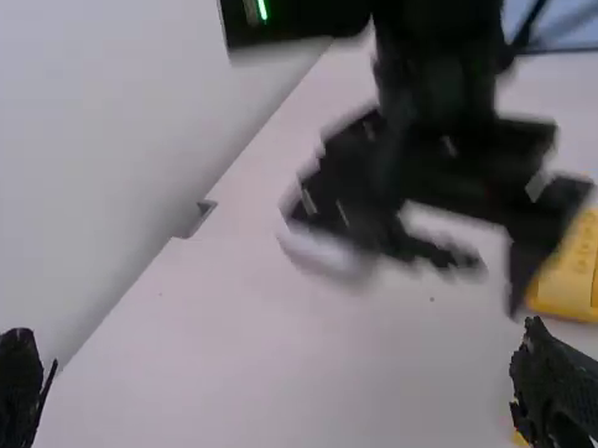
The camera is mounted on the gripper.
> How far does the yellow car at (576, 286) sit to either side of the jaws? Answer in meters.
0.208 to the right
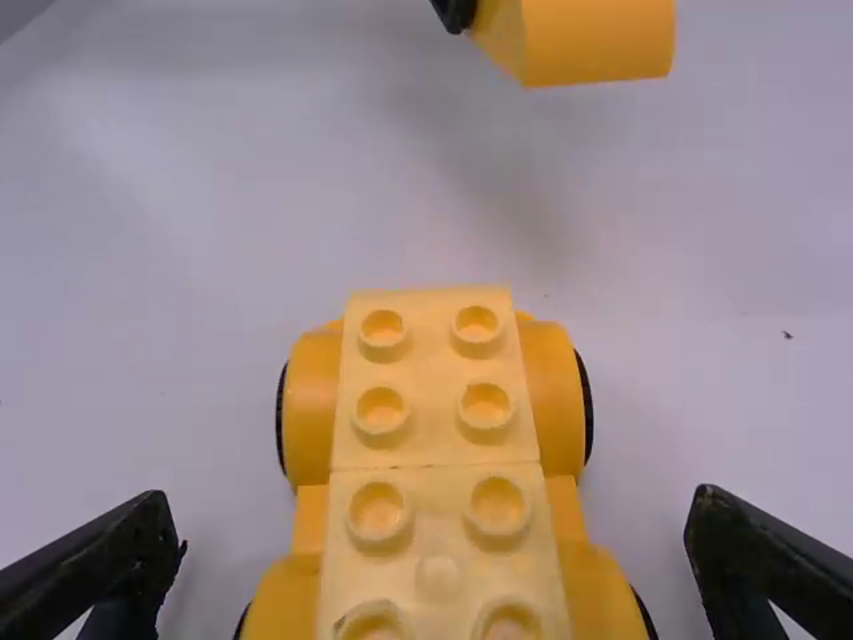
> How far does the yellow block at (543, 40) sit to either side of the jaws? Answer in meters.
0.022 to the right
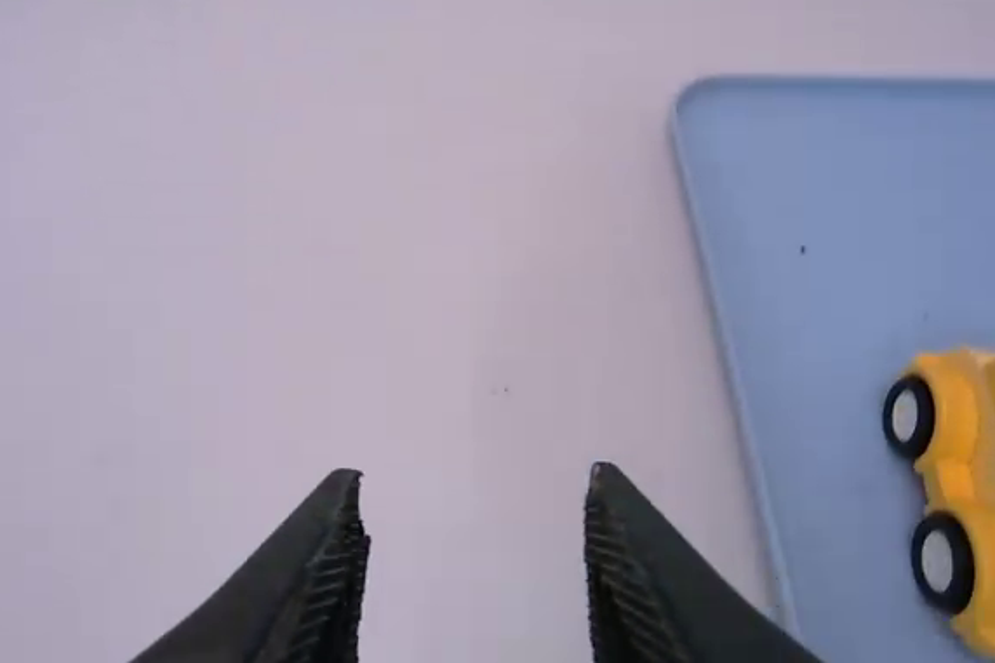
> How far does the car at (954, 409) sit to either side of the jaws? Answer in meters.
0.160 to the right
